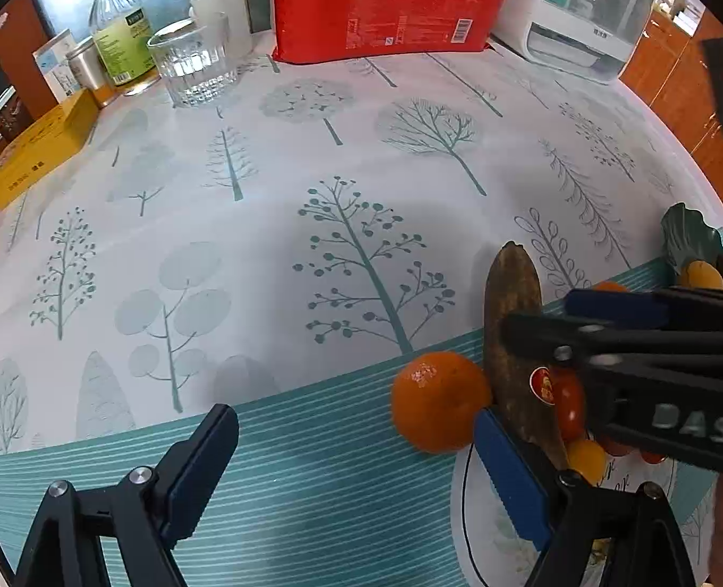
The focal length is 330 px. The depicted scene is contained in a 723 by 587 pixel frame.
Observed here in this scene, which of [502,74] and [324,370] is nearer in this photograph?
[324,370]

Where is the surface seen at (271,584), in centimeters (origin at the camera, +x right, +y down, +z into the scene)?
(-4.5, 14.8, 11.3)

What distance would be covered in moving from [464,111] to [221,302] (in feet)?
0.876

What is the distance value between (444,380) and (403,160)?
6.64 inches

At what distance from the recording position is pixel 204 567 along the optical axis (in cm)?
11.3

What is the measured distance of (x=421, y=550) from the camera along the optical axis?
125 millimetres

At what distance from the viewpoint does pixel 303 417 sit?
15.3cm

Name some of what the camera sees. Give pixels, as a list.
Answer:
- white appliance [588,19]
- bottle [118,31]
- yellow box [40,147]
- red carton [385,9]
- drinking glass [194,62]

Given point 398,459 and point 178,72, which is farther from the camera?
point 178,72

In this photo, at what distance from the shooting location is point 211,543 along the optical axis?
0.393 ft

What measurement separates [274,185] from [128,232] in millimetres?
117

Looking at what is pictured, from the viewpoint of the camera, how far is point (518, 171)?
23.4 centimetres

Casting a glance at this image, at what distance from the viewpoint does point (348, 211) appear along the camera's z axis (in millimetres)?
206

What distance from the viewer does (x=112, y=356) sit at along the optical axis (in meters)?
0.158

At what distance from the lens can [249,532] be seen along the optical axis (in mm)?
125

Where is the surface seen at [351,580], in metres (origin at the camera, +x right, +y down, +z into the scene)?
(-0.004, 0.143, 0.117)

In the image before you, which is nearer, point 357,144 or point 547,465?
point 547,465

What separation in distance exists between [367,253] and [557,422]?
0.139 m
